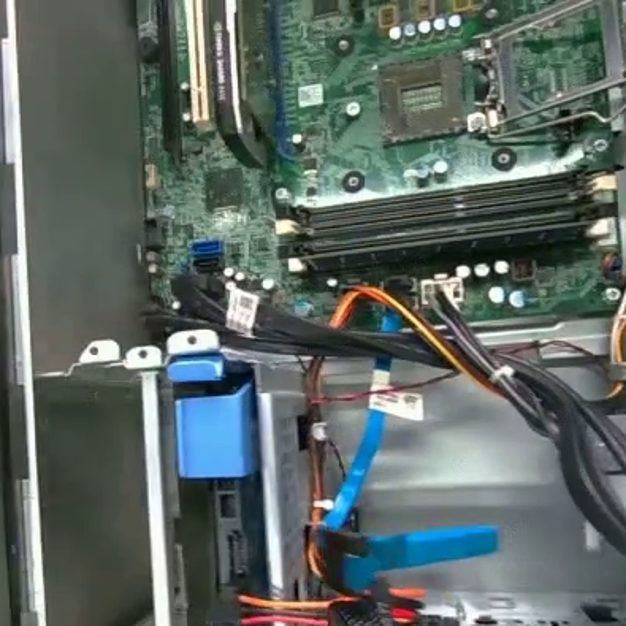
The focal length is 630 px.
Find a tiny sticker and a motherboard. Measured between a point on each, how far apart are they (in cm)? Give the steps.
Tiny sticker: at (311, 94), depth ≈ 34.3 cm
Motherboard: at (336, 143), depth ≈ 33.8 cm
Gap in the image plane ≈ 3.2 cm
Depth gap = 34.3 - 33.8 = 0.5 cm
Distance = √(gap in the image plane² + depth gap²) = √(3.2² + 0.5²) = 3.2 cm
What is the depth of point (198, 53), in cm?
34.8
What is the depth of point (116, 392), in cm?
32.4
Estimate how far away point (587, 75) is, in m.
0.30
